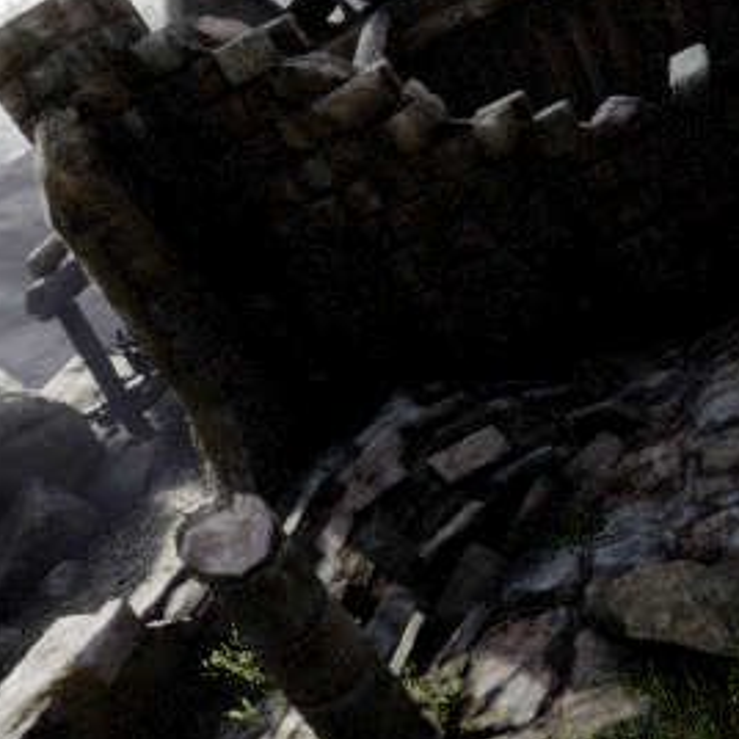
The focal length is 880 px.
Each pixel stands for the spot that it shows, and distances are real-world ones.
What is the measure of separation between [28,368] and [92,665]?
23.0 m

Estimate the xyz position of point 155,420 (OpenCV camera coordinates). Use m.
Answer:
(-3.88, 1.06, 17.50)

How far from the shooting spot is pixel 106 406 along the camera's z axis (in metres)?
16.7

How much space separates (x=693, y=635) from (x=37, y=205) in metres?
29.5

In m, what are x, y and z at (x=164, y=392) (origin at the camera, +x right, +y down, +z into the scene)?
(-3.53, 0.51, 16.65)

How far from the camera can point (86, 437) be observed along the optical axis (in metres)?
16.1

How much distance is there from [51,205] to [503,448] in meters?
4.94

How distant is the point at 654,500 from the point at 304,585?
10.2ft

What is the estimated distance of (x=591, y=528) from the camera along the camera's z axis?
6.83 meters

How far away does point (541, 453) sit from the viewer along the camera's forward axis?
299 inches

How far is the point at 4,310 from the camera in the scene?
99.6 feet

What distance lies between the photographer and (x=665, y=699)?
4.74 meters

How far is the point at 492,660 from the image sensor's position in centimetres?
629

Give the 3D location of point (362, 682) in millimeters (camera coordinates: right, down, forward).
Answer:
(-18, 1964, 5410)

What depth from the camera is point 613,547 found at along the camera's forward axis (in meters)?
6.60

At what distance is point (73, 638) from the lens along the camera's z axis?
753cm

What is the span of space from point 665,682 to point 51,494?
11607 mm
